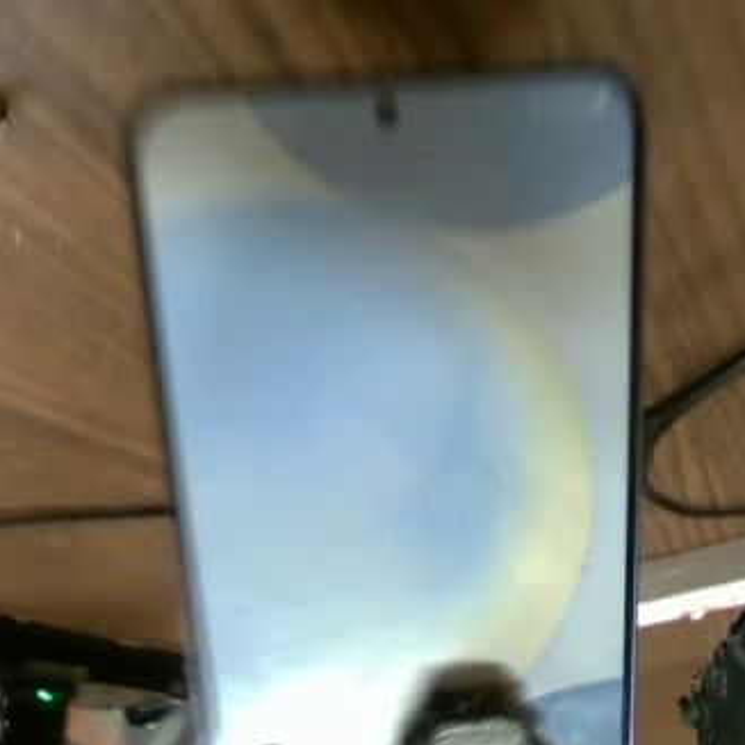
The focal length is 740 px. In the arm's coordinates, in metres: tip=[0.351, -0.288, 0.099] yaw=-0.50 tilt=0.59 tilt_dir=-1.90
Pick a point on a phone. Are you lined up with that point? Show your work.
Phone: pixel (390, 226)
Where the gripper would land: (336, 460)
Gap right in the picture ≈ 0.011 m
Gap up in the picture ≈ 0.023 m
Picture right, in the arm's axes = (cos(yaw), sin(yaw)) = (cos(-0.50), sin(-0.50)) = (0.878, -0.479)
Picture up, in the arm's axes = (-sin(yaw), cos(yaw)) = (0.479, 0.878)
Move = gap right * picture right + gap up * picture up = 0.011 * (0.878, -0.479) + 0.023 * (0.479, 0.878) = (0.021, 0.015) m
New position = tip + move = (0.351, -0.288) + (0.021, 0.015) = (0.372, -0.273) m
Distance to move = sqrt(0.021^2 + 0.015^2) = 0.026 m
Lined up (within 0.02 m)? 0.026 >= 0.02, so no
